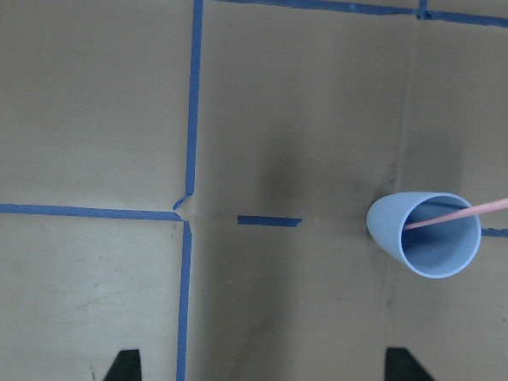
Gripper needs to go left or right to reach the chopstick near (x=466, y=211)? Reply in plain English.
To reach the chopstick near (x=466, y=211), the hand has to go right.
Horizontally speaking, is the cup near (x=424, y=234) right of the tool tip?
Yes.
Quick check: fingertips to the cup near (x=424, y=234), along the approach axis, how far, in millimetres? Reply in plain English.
Along the gripper's pointing direction, the cup near (x=424, y=234) lies ahead of the fingertips by 282 millimetres.
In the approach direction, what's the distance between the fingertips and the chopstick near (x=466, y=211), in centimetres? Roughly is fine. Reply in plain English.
Ignoring sideways offset, the chopstick near (x=466, y=211) is ahead of the fingertips along the approach axis by 19 centimetres.
